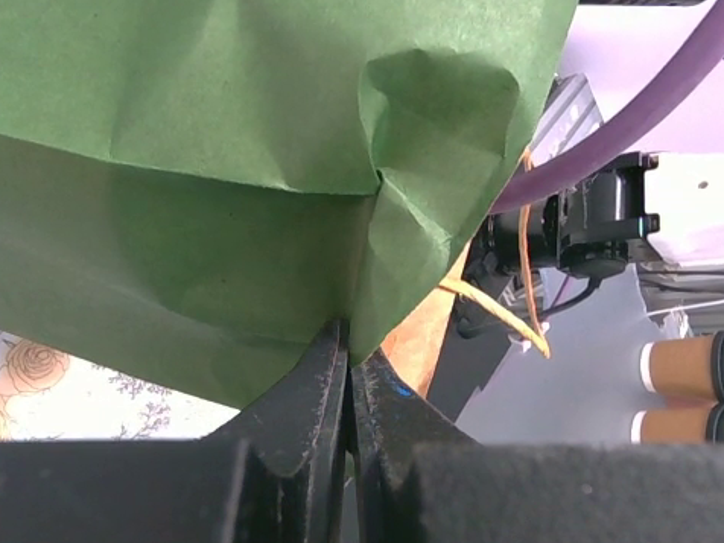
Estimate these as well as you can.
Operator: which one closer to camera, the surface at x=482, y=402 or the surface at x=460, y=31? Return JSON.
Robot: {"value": "surface at x=460, y=31"}
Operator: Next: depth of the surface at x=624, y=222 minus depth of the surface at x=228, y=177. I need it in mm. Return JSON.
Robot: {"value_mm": 304}
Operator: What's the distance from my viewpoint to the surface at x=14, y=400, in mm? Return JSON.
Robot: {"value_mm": 265}
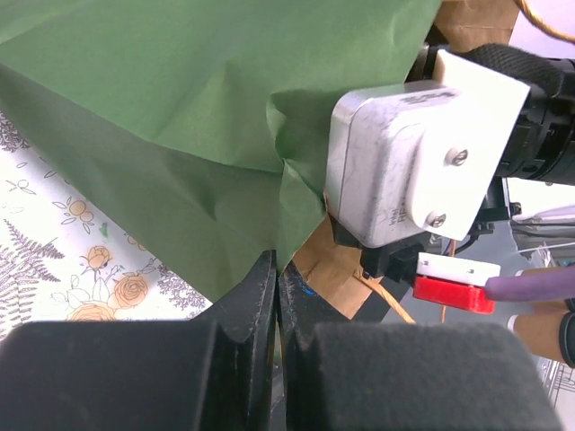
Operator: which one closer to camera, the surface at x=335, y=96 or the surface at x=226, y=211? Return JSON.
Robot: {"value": "surface at x=335, y=96"}
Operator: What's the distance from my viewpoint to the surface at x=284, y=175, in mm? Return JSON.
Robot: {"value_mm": 114}
